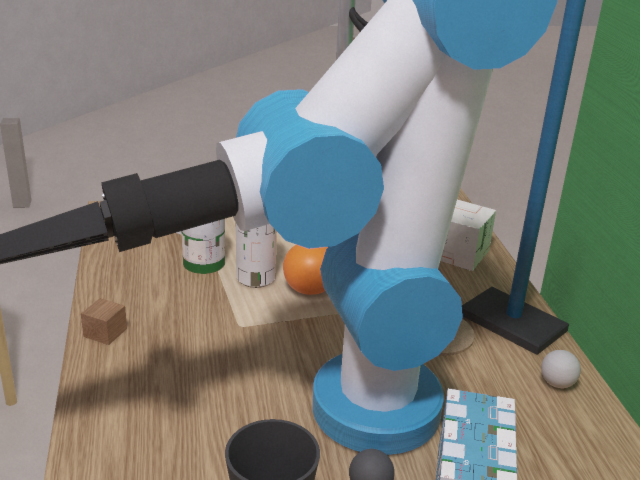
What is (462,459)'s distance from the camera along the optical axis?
0.696 metres

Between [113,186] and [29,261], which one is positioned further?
[29,261]

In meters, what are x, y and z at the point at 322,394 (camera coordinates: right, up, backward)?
(0.003, -0.159, -0.830)

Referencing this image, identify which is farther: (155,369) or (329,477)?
(155,369)

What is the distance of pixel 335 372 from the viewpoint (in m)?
0.863

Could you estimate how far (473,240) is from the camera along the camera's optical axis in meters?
1.105

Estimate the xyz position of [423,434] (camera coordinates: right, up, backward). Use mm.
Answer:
(104, -195, -809)

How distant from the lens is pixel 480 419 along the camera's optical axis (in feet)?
2.434

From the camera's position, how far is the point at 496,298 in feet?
3.414

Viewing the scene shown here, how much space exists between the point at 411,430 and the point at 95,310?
0.395 metres

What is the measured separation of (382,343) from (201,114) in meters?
3.315

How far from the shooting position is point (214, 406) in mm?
859

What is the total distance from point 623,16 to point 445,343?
697 mm

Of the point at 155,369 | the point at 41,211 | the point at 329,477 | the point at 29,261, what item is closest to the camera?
the point at 329,477

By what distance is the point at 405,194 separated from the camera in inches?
27.62

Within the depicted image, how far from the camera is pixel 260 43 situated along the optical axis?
4878 mm

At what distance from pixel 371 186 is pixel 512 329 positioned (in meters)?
0.390
